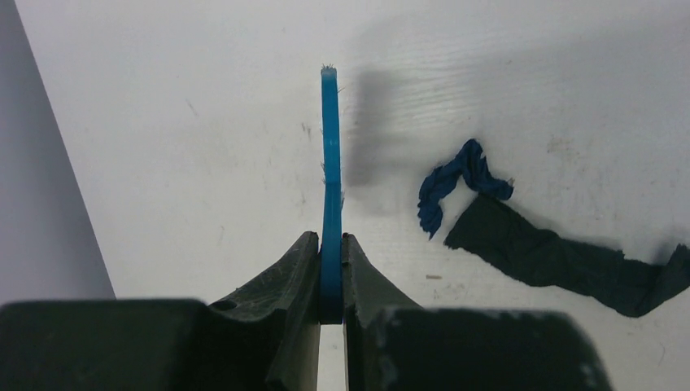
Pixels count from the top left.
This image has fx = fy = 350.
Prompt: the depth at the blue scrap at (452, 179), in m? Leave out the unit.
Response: 0.249

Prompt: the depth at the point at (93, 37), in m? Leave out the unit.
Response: 0.338

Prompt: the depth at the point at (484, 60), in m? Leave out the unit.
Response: 0.227

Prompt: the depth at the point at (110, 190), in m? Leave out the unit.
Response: 0.390

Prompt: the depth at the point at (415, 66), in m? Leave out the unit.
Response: 0.243

